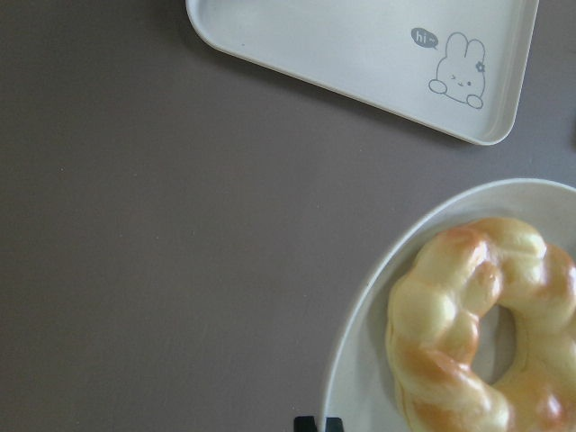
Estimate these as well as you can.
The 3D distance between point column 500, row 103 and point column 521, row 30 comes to 8 centimeters.
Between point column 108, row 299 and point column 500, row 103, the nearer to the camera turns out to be point column 108, row 299.
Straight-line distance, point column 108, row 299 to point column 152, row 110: 14 centimeters.
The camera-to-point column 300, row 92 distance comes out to 35 centimeters.
